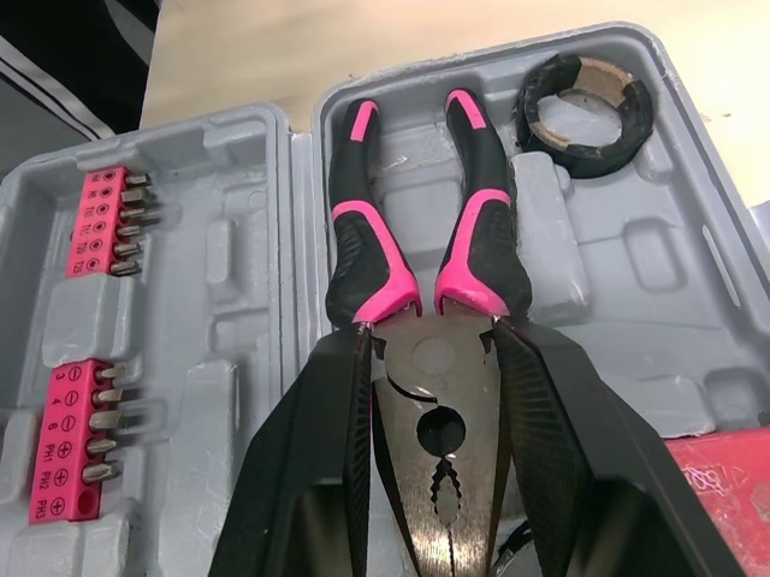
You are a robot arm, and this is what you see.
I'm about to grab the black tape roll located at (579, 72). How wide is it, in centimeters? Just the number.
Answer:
4.4
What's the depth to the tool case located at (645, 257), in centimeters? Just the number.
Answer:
14.0
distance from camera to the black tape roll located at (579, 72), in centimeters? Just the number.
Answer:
16.2
